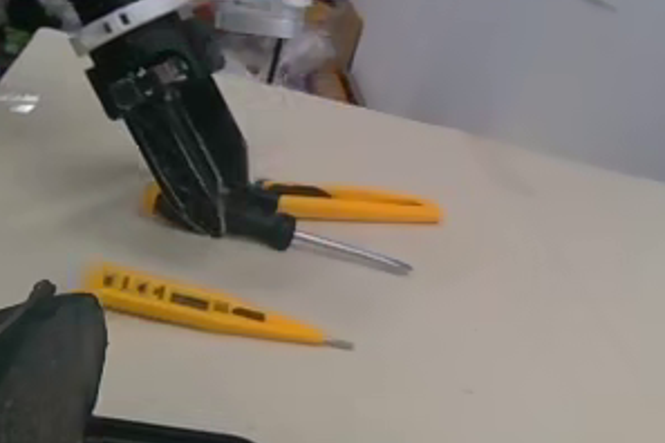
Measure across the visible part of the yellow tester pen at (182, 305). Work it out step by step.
Real size ≈ 12.9 cm
Opposite edges: (86, 281), (351, 347)
Size in the image = √((351 − 86)² + (347 − 281)²) = 273 px
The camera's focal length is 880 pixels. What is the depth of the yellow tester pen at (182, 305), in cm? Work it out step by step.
Distance from the camera = focal length × real size ÷ size in the image = 880 × 12.9 ÷ 273 = 41.6 cm
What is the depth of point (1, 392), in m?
0.07
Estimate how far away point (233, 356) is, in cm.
39.7
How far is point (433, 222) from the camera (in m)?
0.60
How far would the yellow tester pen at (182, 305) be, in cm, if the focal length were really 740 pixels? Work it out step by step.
Distance from the camera = focal length × real size ÷ size in the image = 740 × 12.9 ÷ 273 = 35.0 cm
